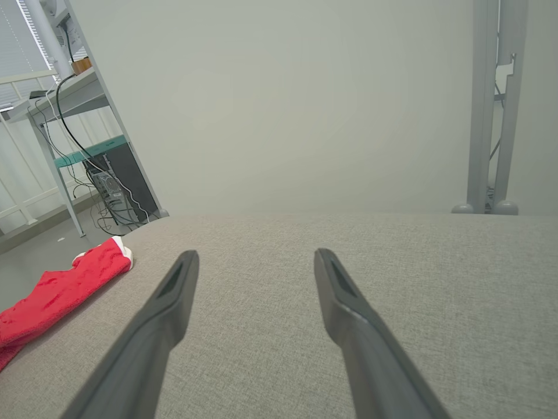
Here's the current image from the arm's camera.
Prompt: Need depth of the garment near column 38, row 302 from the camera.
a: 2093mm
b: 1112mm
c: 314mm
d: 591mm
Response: c

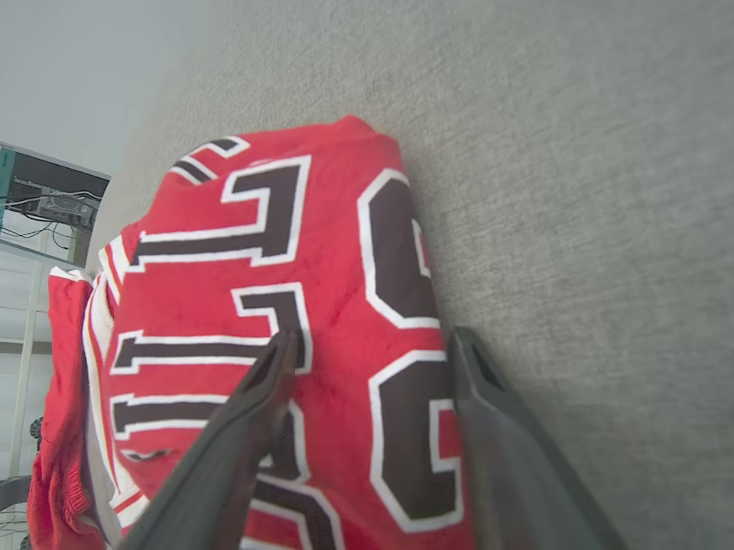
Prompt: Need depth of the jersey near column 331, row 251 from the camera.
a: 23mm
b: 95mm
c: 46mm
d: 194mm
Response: b

